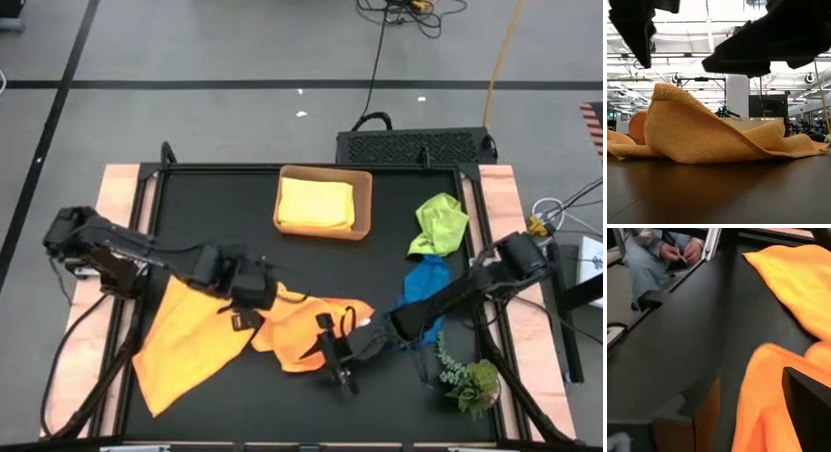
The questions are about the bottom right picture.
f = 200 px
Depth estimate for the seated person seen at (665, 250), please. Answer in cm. about 105 centimeters
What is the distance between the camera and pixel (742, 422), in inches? about 7 inches
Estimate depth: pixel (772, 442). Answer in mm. about 157 millimeters
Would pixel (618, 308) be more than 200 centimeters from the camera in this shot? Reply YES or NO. NO
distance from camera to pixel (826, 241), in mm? about 383 millimeters
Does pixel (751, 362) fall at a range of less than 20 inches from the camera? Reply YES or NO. YES
